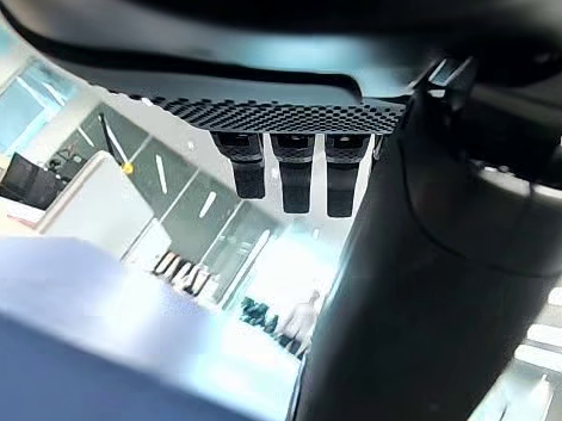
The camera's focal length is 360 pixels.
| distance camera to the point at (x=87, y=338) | 12.9 cm |
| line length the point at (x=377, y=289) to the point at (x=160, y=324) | 14.7 cm |
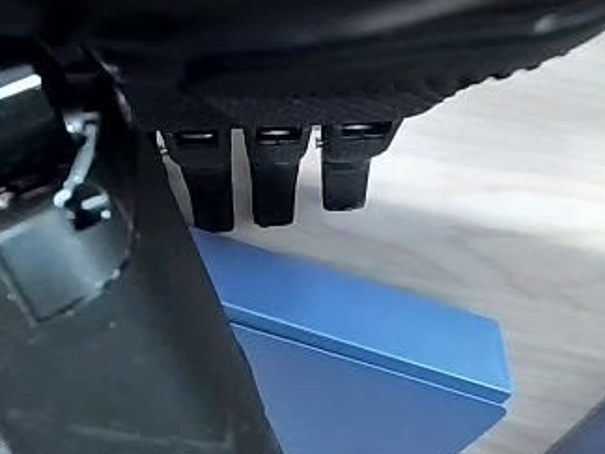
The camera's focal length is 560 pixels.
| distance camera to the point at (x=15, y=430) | 6.0 cm |
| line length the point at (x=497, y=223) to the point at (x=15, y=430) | 16.7 cm |
